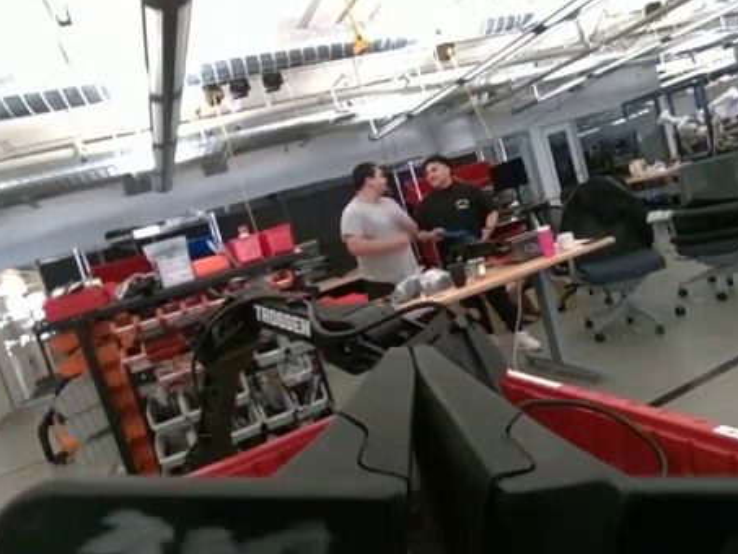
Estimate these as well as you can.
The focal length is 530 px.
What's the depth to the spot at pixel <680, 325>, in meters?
3.500
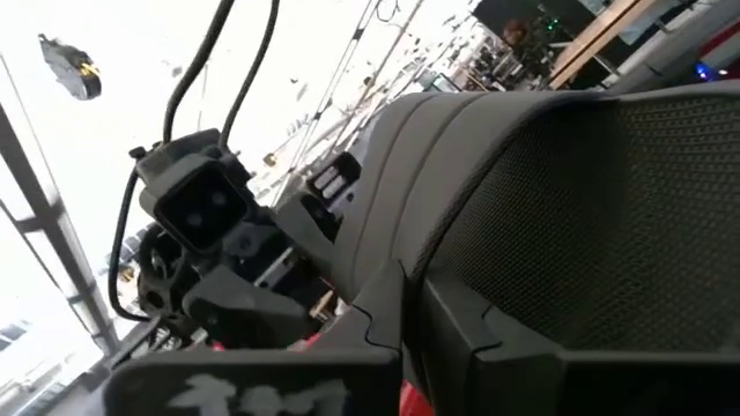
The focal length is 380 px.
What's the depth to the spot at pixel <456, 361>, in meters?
0.065
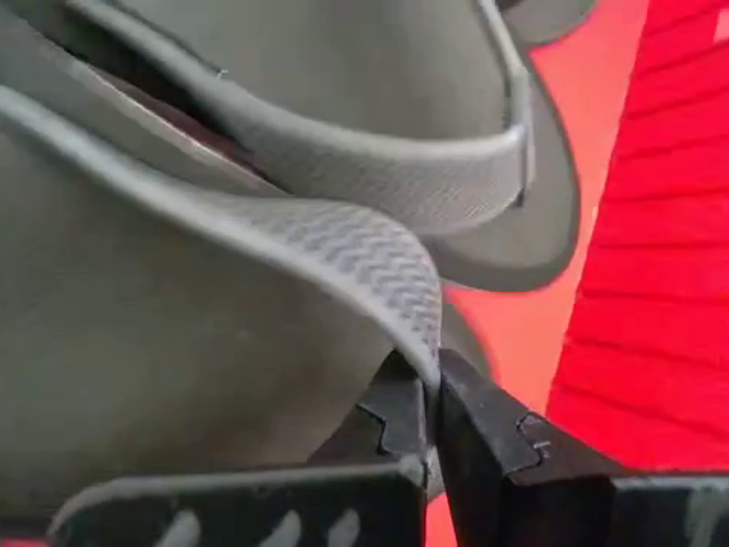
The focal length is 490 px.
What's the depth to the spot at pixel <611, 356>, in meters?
0.283
